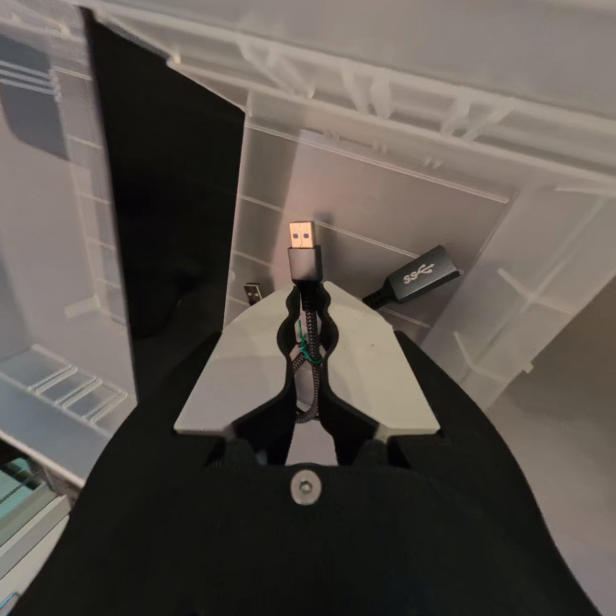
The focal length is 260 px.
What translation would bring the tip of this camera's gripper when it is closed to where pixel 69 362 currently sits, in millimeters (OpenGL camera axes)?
(-181, -52, -53)

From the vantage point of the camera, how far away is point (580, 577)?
0.19 m

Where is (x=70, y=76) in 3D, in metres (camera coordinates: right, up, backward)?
(-0.139, 0.135, -0.151)

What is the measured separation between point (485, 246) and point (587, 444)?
13.3cm

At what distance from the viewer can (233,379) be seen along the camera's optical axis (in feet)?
0.25

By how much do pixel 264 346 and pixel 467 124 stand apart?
0.265 feet

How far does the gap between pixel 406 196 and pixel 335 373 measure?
0.312 ft

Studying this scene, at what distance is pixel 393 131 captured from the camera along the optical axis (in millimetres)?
91

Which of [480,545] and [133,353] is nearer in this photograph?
[480,545]

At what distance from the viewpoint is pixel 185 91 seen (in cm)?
9.3

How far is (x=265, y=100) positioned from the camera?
9.7cm

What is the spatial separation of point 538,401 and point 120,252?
0.718 feet

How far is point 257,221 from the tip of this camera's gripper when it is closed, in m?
0.05

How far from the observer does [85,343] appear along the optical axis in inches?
8.34

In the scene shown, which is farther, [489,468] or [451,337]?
[451,337]

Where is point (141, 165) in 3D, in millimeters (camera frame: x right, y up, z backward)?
(-57, 48, -88)

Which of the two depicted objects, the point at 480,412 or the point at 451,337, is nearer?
the point at 480,412

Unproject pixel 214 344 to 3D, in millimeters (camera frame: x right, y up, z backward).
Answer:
(-32, -12, -88)

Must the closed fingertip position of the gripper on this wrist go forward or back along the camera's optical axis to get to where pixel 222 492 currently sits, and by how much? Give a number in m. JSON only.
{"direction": "back", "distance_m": 0.094}

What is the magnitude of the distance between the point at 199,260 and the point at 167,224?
0.104ft

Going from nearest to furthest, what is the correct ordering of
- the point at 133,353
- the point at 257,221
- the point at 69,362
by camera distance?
the point at 133,353 → the point at 257,221 → the point at 69,362

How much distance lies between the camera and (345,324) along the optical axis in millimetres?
97

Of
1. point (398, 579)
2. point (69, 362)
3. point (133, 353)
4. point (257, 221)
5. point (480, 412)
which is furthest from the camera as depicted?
point (69, 362)

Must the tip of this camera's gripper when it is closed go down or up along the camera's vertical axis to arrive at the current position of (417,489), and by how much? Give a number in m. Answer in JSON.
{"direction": "down", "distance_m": 0.045}

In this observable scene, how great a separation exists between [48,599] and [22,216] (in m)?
0.30

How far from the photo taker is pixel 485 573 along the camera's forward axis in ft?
0.13

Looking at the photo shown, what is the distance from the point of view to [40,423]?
0.16 metres
